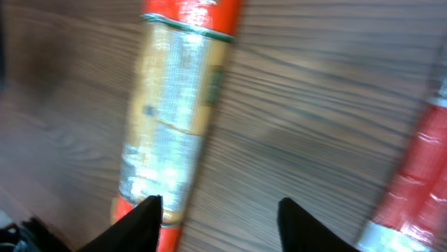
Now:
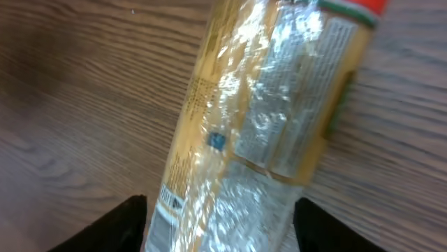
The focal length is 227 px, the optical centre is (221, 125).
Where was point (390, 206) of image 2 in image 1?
[254, 147]
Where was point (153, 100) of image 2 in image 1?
[123, 88]
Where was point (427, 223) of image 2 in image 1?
[272, 156]
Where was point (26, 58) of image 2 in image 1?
[39, 60]
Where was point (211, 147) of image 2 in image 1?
[147, 114]
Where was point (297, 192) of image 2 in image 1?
[195, 139]
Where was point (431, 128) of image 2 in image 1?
[271, 98]
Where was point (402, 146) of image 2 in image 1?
[258, 110]
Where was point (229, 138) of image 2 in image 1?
[154, 108]
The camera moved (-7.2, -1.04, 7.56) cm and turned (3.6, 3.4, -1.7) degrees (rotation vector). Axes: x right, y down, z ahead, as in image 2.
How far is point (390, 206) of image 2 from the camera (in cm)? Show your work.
In image 1: (254, 147)
Lens distortion: small
With the camera's turn undone = (254, 147) rotated by (-3.6, -3.4, 1.7) degrees = (240, 162)
Disparity in x = 240 - 390 = -150 px
Pixels from centre = 240 - 221 = 19 px
Depth = (focal length × move right - pixels from centre × move ahead) / disparity = (227 × (-7.2) - 19 × 7.56) / (-150) = (-1634.4 - 143.64) / (-150) = -1778.04 / (-150) = 11.9 cm
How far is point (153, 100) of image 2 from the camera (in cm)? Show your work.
In image 1: (123, 88)
Lens distortion: small
With the camera's turn undone = (123, 88) rotated by (-3.6, -3.4, 1.7) degrees = (108, 99)
Disparity in x = 108 - 153 = -45 px
Pixels from centre = 108 - 221 = -113 px
Depth = (focal length × move right - pixels from centre × move ahead) / disparity = (227 × (-7.2) - (-113) × 7.56) / (-45) = (-1634.4 - (-854.28)) / (-45) = -780.12 / (-45) = 17.3 cm
